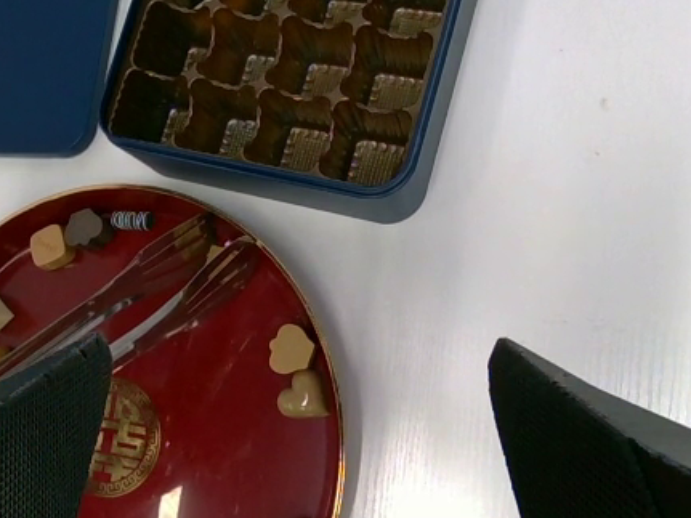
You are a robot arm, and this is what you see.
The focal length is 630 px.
Is a rightward move in the image the correct choice for getting from the gold emblem at pixel (125, 453) to the lid at pixel (5, 26)?
=> No.
Suppose you stand behind the camera facing the same way. Which shoulder, right or left, is the lid at pixel (5, 26) farther from?
=> Right.
Suppose a robot drags the gold emblem at pixel (125, 453) a little to the right. Relative to the image, is that toward the centre or away from the centre?
=> Toward the centre.
